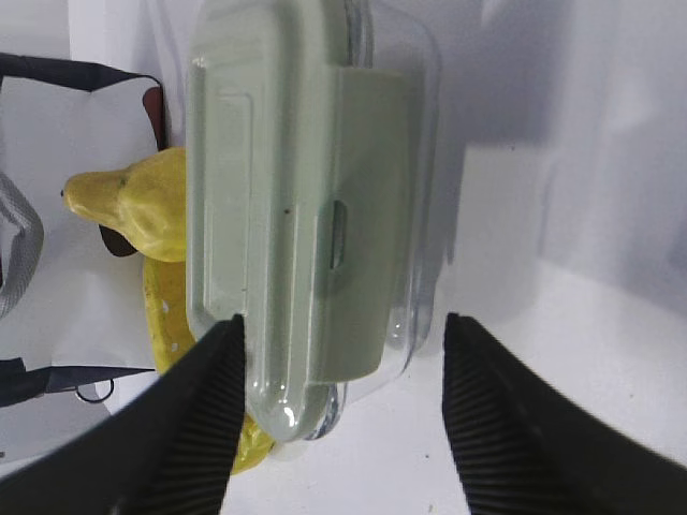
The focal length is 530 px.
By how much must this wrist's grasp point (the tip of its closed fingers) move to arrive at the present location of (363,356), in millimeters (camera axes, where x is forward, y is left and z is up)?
(33, -6, -9)

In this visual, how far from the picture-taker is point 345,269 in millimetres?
143

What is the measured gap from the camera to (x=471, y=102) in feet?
0.538

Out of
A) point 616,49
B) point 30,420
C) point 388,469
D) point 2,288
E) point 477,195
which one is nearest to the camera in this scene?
point 616,49

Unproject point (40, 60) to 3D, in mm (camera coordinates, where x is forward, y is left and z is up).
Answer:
(396, 228, 132)

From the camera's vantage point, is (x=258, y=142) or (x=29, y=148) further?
(x=29, y=148)

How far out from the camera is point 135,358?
0.397 meters

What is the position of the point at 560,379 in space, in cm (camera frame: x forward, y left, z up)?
(14.6, -5.9, -3.9)

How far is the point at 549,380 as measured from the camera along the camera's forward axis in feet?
0.490

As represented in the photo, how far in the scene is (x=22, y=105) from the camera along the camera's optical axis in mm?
363

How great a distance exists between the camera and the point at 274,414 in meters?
0.163

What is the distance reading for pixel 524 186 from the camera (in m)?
0.151

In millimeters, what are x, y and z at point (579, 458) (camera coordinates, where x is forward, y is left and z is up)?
(67, -29, -28)

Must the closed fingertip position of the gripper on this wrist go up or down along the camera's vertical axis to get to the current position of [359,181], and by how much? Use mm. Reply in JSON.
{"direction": "up", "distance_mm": 40}

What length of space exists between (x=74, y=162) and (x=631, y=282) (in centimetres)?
35.9

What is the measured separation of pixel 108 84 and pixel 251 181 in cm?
30.8

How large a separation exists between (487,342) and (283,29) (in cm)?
9.2

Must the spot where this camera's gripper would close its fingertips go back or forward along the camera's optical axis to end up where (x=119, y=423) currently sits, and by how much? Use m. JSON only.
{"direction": "back", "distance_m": 0.045}

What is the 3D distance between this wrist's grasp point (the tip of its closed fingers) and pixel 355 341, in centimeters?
3.0

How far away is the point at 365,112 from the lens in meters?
0.136

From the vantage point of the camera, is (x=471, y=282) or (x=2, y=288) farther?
(x=2, y=288)

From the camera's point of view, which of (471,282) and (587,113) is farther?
(471,282)

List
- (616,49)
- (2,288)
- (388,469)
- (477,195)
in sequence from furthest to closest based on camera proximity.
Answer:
(2,288), (388,469), (477,195), (616,49)

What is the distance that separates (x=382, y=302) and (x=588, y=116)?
0.241ft

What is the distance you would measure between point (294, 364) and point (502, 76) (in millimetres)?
103

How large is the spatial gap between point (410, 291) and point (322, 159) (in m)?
0.078

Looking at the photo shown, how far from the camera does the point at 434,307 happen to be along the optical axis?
0.609 ft
